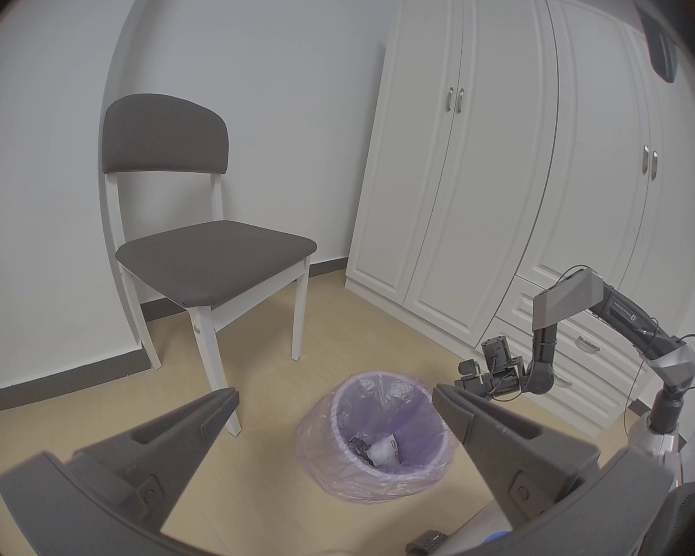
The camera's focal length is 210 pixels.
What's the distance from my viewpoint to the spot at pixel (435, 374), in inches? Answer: 30.5
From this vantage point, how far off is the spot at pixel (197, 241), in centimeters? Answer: 40.2
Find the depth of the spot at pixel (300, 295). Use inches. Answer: 24.0
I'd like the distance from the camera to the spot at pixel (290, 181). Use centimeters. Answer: 97.0
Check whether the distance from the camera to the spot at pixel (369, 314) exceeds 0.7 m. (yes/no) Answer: Yes.
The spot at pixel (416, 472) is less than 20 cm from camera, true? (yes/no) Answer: No.
